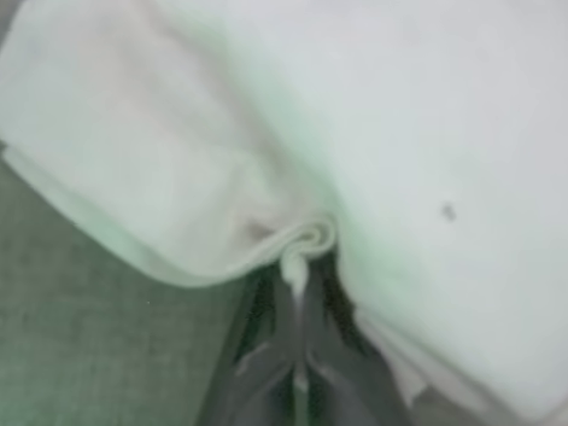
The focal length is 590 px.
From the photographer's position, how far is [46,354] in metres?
0.087

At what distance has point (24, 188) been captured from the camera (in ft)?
0.295

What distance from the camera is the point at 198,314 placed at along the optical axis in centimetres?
8.9

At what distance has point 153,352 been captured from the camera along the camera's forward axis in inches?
3.46

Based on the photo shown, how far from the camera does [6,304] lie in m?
0.087

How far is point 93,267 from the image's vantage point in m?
0.089

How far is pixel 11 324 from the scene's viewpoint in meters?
0.087

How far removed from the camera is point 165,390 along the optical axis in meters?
0.087

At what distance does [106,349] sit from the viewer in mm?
88
